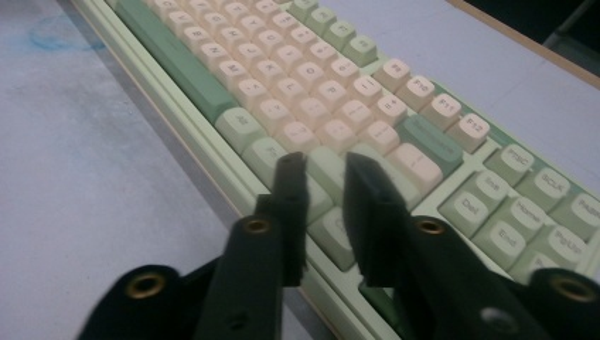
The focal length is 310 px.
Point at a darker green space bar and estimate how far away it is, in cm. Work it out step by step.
Location: (197, 81)
Edge pixels: (162, 67), (184, 47)
Apparent span = sqrt((184 - 162)^2 + (67 - 47)^2) = 30 px
Real span: about 1.7 cm
Distance from the camera = focal length * real span / apparent span = 310 * 1.7 / 30 = 17.6 cm
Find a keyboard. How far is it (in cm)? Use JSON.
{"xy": [268, 81], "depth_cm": 17.2}
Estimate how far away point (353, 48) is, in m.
0.198
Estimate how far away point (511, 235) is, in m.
0.136
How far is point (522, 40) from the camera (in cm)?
39.3
